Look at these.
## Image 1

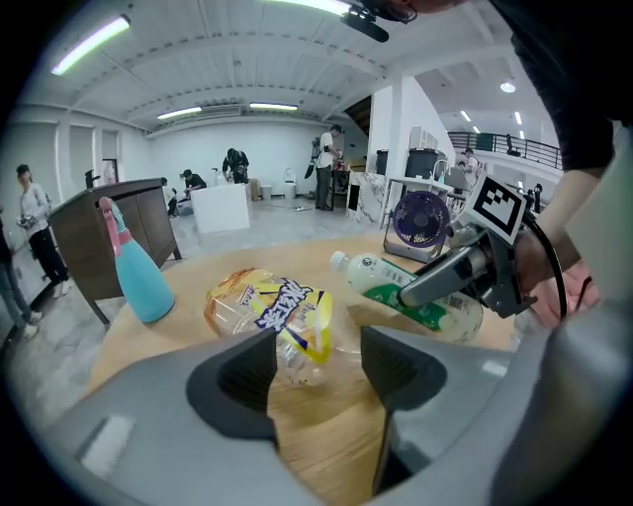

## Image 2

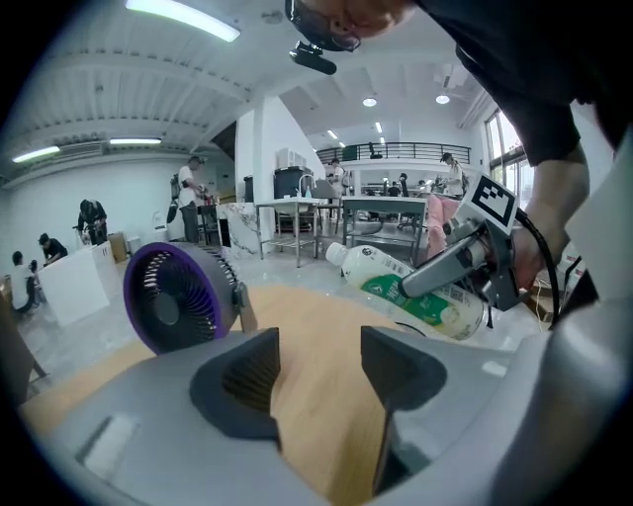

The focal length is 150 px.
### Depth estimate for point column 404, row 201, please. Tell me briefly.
About 1.05 metres from the camera.

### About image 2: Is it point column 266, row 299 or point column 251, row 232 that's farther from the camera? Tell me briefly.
I'd go with point column 251, row 232.

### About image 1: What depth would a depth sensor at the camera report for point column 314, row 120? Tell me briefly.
Around 3.67 metres.

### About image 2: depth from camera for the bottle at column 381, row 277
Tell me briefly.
Looks like 0.17 metres.

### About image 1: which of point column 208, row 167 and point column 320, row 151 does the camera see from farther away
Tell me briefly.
Point column 208, row 167 is further.

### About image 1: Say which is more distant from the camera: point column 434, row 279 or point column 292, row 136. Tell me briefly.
Point column 292, row 136 is further away.

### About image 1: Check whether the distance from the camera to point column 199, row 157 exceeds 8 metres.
No.

